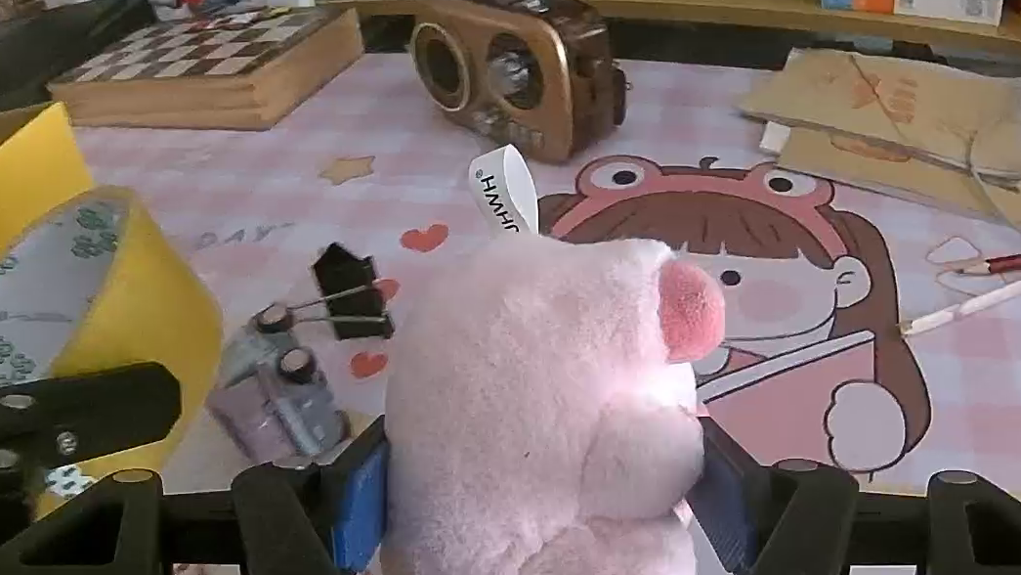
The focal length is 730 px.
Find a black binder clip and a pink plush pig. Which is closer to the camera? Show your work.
Black binder clip: at (350, 288), depth ≈ 29.4 cm
Pink plush pig: at (550, 391), depth ≈ 11.2 cm
Comparison: 11.2 < 29.4
Closer: pink plush pig
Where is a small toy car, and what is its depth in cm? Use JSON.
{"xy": [276, 391], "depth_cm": 23.9}
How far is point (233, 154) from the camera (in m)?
0.473
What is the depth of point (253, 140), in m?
0.488
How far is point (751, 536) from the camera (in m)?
0.088
